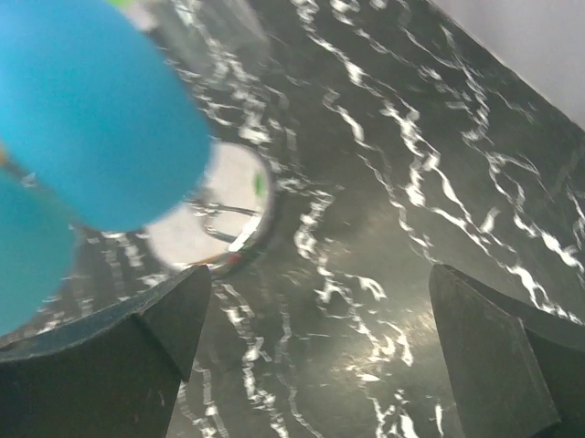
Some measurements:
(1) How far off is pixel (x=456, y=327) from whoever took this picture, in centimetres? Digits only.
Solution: 11.5
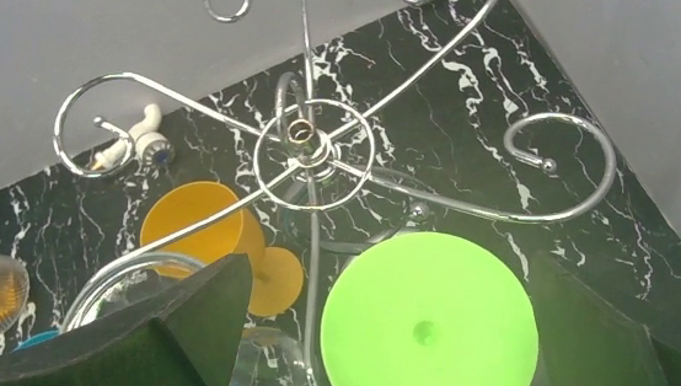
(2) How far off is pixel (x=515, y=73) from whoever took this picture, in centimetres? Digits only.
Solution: 60.4
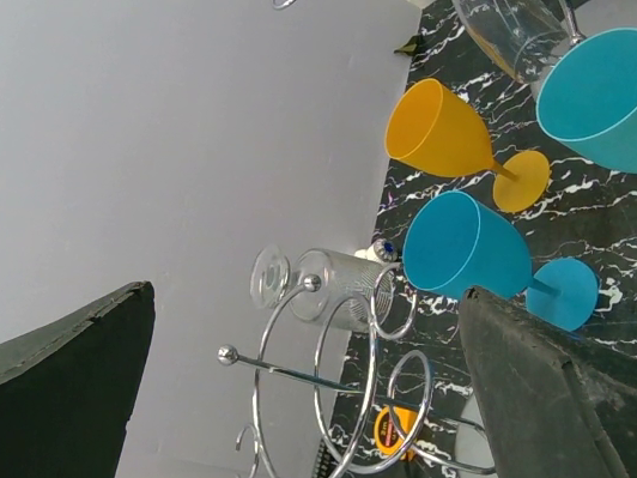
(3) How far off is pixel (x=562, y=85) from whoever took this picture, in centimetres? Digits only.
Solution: 37.7
